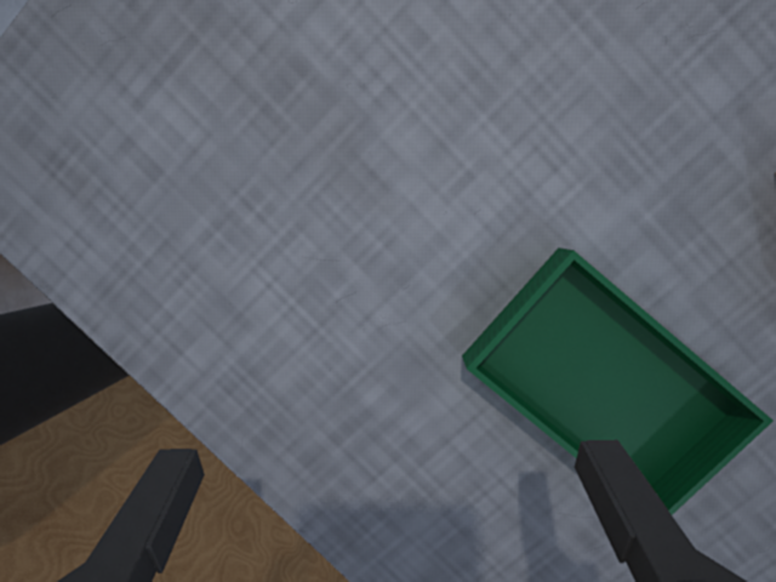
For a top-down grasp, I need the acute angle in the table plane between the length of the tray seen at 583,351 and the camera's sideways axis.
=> 39 degrees.
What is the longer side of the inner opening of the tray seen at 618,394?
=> 10.0 centimetres.
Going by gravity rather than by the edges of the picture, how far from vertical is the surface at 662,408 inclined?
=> 90 degrees.
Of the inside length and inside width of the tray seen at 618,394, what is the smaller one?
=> 5.6 centimetres.
